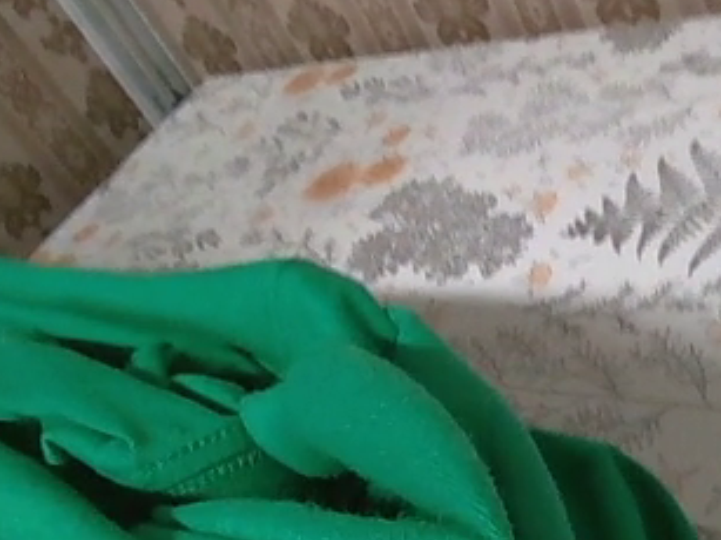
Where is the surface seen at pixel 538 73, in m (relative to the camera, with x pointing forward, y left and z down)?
(0.602, -0.119, -0.131)

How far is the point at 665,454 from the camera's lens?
0.34 meters

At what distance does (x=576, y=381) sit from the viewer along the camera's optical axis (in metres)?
0.39

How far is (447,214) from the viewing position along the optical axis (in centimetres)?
53.5

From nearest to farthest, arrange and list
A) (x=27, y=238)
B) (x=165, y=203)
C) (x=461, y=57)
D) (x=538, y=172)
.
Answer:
1. (x=538, y=172)
2. (x=461, y=57)
3. (x=165, y=203)
4. (x=27, y=238)

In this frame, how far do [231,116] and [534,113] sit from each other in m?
0.32

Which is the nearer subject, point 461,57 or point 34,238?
point 461,57

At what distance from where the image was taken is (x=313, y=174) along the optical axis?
64.8 cm

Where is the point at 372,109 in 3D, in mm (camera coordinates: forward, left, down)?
(679, -10, -118)

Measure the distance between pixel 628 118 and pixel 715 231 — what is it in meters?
0.12

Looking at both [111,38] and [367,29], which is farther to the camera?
[111,38]

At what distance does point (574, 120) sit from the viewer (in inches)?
21.33

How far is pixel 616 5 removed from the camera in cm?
61.1

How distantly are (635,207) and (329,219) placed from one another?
0.691 feet

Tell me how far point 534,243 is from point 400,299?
78 mm

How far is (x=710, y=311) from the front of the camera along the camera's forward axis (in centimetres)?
38.3

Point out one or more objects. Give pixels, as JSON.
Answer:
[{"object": "bunched green t-shirt", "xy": [163, 440]}]

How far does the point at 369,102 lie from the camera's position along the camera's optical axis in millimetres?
692
